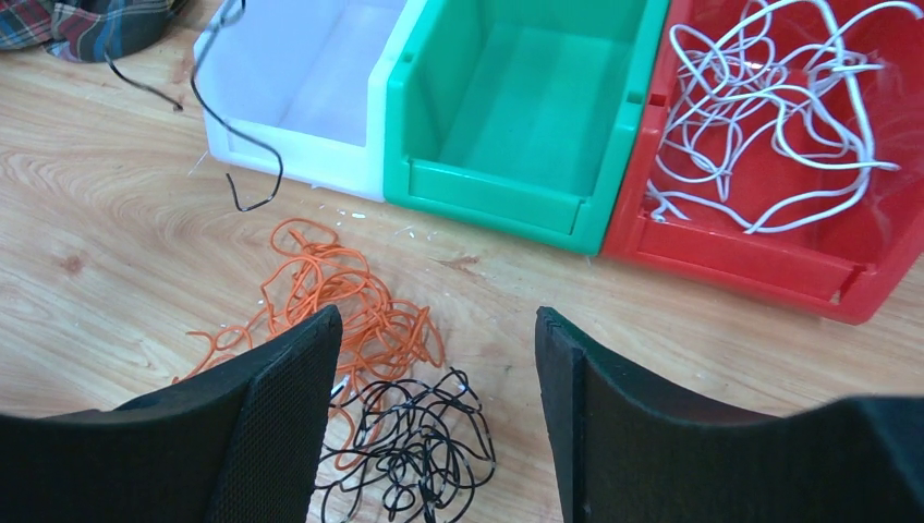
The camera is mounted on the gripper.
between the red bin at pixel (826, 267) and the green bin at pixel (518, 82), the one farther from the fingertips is the green bin.
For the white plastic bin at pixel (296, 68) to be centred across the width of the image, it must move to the right.
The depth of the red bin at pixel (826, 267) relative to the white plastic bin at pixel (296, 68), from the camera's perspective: closer.
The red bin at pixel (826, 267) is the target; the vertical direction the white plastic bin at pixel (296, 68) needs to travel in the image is down.
